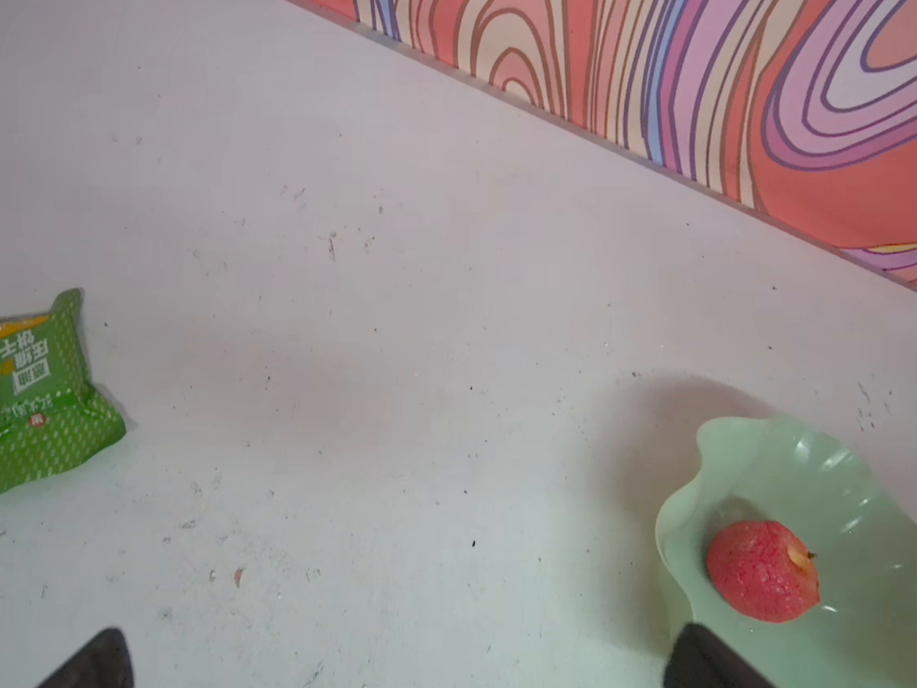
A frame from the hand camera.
Claim one: the red apple sits left of the green snack packet near <43, 419>. Claim two: the red apple sits right of the green snack packet near <43, 419>. Which claim is true, the second claim or the first claim?
1) the second claim
2) the first claim
1)
To wedge a folded napkin into the gap between the green snack packet near <43, 419> and the red apple, which side of the green snack packet near <43, 419> should it go against, from the camera's view: right or left?
1) left
2) right
2)
Suppose the image is mirrored across its horizontal midline. Is the bowl near <875, 667> then left or right of centre?
1) right
2) left
1)
